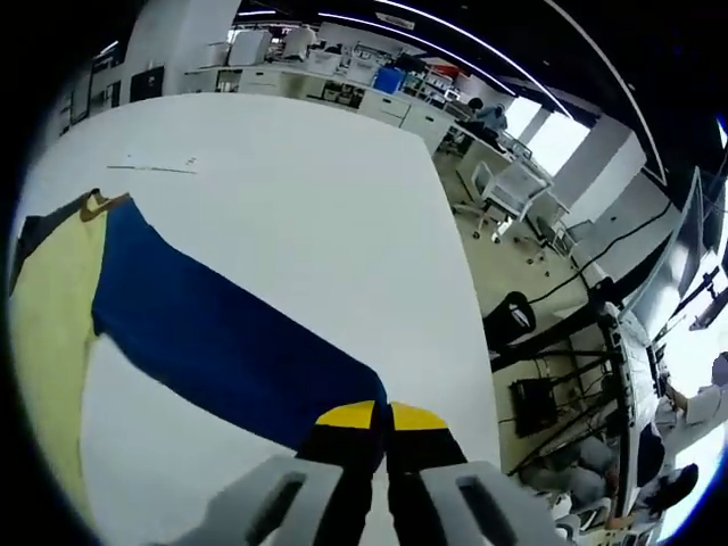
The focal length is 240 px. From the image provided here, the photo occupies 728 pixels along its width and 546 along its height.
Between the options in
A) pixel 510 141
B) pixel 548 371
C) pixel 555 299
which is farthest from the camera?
pixel 510 141

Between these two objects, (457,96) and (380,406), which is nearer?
(380,406)

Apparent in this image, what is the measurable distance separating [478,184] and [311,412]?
2.14 metres

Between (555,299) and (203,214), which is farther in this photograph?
(555,299)

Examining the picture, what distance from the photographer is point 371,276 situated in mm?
262

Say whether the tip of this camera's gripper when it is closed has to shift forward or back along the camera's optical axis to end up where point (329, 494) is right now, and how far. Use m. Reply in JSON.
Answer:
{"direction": "back", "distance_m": 0.083}

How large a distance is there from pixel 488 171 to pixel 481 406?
201.0 cm

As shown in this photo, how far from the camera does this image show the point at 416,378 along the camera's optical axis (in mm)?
212

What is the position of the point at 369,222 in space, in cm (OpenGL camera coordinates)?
(-1.1, 9.4, -31.7)

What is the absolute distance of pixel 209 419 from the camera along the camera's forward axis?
0.13 metres

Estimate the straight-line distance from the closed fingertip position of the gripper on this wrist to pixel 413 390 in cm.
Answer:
8.6

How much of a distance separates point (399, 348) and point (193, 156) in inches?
17.51

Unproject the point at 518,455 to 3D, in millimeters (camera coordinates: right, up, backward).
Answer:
(898, -1048, -1068)

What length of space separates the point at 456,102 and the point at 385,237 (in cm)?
408.7

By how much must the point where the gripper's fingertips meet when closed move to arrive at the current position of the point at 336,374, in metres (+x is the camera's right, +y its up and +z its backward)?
(-0.038, 0.000, -0.023)

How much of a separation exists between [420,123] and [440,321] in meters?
2.05

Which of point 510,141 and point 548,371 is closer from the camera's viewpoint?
point 548,371

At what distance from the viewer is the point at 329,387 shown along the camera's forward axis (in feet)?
0.49

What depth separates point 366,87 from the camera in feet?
4.66

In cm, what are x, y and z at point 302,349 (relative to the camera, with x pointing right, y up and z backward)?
(-5.1, -4.0, -15.4)

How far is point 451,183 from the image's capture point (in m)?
2.53

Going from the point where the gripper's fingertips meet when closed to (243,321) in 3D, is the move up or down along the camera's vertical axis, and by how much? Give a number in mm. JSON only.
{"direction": "up", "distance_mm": 33}

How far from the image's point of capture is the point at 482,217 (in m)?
2.07

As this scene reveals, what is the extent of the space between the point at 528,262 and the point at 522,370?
138.8cm

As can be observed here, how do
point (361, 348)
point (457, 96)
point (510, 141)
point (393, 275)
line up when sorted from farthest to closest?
point (457, 96)
point (510, 141)
point (393, 275)
point (361, 348)

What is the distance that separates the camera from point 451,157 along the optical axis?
3386 millimetres

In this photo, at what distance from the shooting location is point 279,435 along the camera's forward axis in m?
0.14
